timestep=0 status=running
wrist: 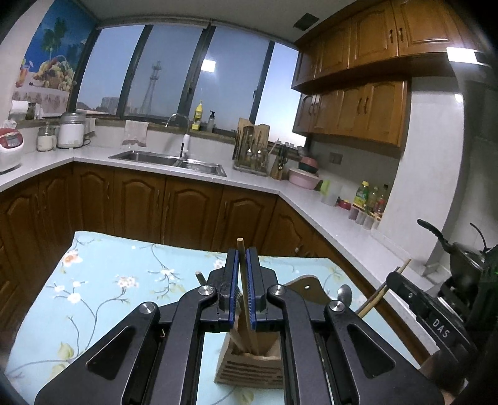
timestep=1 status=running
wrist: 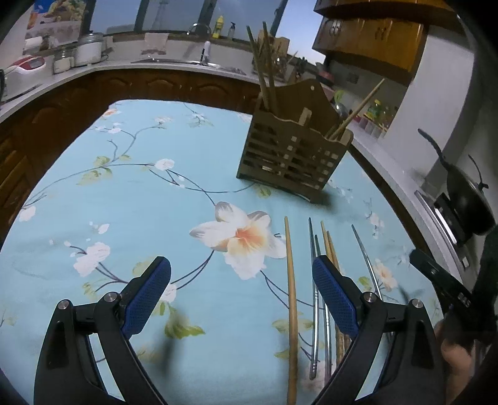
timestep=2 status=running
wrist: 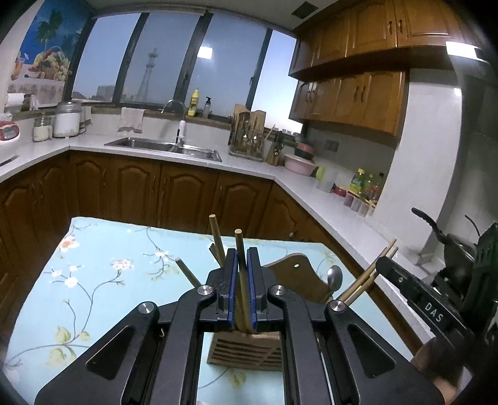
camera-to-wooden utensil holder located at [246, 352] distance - 18 cm
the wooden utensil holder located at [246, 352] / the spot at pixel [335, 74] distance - 156 cm
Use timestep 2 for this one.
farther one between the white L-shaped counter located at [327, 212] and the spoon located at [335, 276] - the white L-shaped counter
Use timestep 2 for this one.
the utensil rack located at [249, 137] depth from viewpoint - 145 cm
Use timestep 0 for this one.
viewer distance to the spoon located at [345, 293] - 21 cm
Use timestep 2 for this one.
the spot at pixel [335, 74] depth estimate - 103 cm
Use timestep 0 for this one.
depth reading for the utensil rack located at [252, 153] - 148 cm
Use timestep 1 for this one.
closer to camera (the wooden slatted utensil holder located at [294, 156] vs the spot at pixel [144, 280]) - the spot at pixel [144, 280]
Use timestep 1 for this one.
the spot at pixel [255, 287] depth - 18 cm
